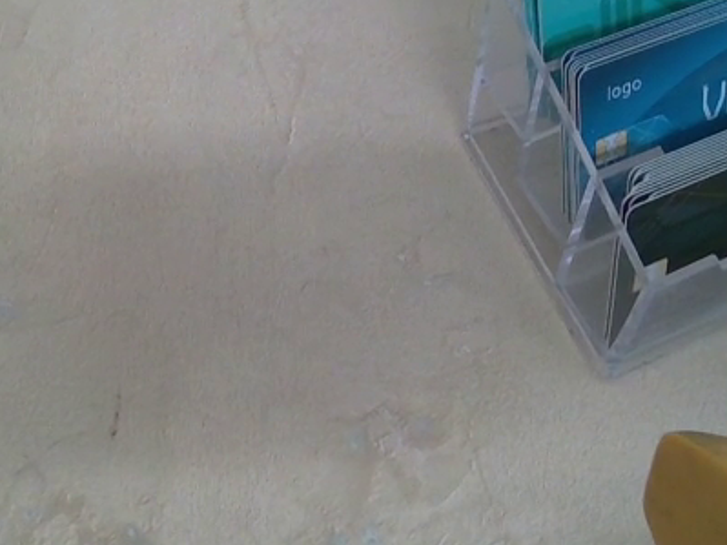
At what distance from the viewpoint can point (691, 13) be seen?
0.21 m

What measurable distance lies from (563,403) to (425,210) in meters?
0.07

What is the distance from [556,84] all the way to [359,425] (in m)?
0.12

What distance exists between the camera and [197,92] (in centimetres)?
24.9

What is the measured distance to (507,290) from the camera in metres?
0.24

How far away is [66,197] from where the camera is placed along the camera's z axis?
0.756ft

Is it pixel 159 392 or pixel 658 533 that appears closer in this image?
pixel 658 533

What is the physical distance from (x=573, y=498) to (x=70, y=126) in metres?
0.20

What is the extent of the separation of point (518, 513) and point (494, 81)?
0.13 metres

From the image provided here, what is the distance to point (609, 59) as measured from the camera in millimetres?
202

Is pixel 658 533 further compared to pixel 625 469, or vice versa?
pixel 625 469

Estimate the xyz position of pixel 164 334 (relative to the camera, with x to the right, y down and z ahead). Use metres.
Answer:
(-0.063, 0.020, 0.222)

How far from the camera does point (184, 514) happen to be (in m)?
0.21

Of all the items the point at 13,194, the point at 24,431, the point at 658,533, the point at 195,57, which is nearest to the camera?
the point at 658,533

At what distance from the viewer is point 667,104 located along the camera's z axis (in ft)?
0.71

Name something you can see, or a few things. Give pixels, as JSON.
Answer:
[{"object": "clear rack", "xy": [589, 299]}]

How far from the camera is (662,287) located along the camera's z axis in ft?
0.66

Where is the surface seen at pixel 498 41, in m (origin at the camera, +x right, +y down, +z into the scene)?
(0.041, -0.071, 0.220)
